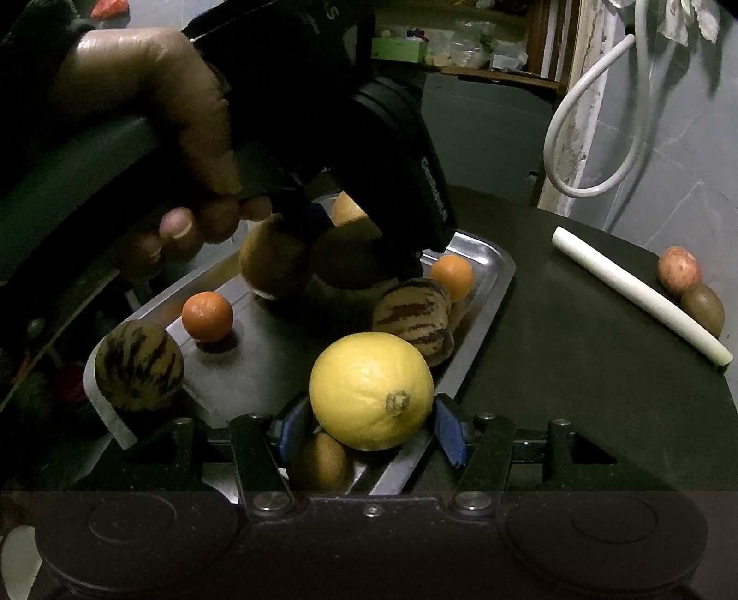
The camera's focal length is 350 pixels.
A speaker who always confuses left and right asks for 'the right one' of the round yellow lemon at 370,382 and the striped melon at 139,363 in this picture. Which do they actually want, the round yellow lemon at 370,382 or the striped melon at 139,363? the striped melon
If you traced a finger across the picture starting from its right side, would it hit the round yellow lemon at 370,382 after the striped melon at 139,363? no
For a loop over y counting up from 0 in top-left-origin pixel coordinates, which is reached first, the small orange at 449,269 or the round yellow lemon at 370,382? the small orange
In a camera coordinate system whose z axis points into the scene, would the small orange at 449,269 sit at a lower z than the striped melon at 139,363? no
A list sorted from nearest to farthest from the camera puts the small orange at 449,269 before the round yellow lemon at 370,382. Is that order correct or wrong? wrong
